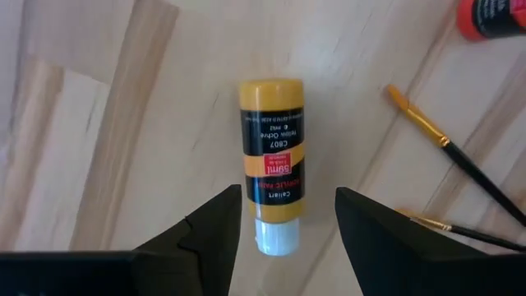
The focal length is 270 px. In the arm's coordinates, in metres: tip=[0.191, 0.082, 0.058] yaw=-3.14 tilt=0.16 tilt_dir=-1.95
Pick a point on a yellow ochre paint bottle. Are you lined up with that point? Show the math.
Yellow ochre paint bottle: pixel (271, 97)
Going straight down, the gripper lands at: (282, 178)
Offset right in the image ≈ -0.006 m
Offset up in the image ≈ 0.040 m
Image right, in the arm's axes = (cos(yaw), sin(yaw)) = (cos(-3.14), sin(-3.14)) = (-1.000, -0.002)
Image up, in the arm's axes = (-sin(yaw), cos(yaw)) = (0.002, -1.000)
Move = offset right * image right + offset up * image up = -0.006 * (-1.000, -0.002) + 0.040 * (0.002, -1.000) = (0.006, -0.040) m
Goal = tip + move = (0.191, 0.082) + (0.006, -0.040) = (0.197, 0.042) m
Distance to move = sqrt(0.006^2 + (-0.040)^2) = 0.040 m
Lined up (within 0.02 m)? 0.040 >= 0.02, so no
